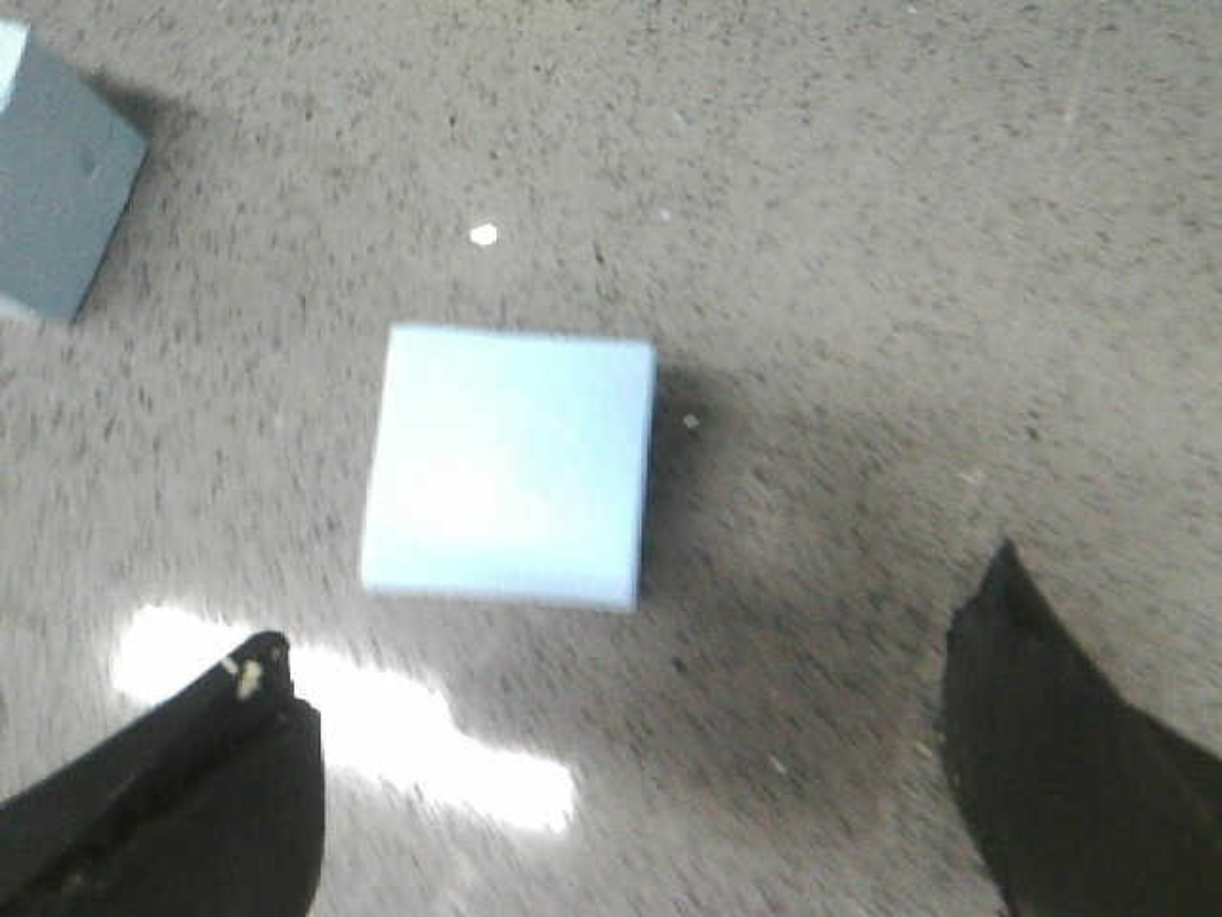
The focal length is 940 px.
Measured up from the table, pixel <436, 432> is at 0.062 m.
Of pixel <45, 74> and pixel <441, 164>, pixel <441, 164> is lower.
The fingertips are 0.140 m off the table.
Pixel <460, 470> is 0.062 m above the table.
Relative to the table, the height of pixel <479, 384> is 0.063 m.
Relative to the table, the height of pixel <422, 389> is 0.062 m.
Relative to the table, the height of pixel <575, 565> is 0.062 m.
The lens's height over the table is 0.261 m.
